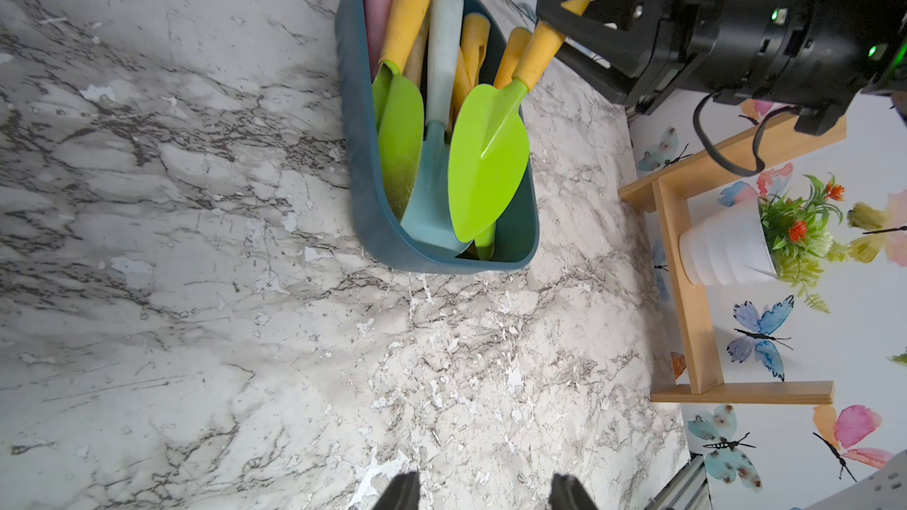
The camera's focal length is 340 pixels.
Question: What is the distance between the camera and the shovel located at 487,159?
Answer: approximately 10.2 in

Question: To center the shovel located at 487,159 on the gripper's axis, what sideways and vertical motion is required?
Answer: right by 0.1 in, then up by 2.4 in

